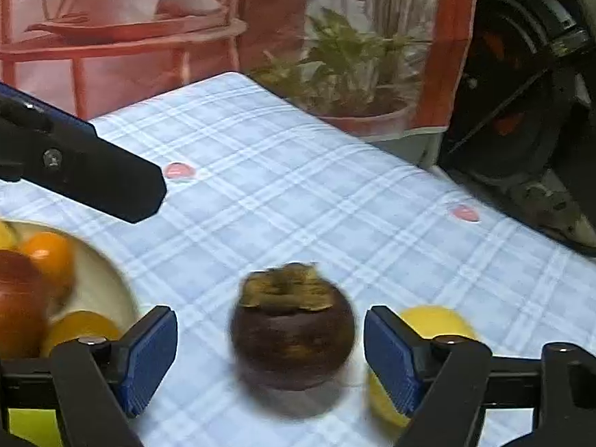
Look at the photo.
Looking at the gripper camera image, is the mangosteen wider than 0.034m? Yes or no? Yes
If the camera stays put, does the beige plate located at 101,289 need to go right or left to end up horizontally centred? right
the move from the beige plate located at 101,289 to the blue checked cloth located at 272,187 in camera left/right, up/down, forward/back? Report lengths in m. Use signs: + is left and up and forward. -0.095, 0.056, 0.123
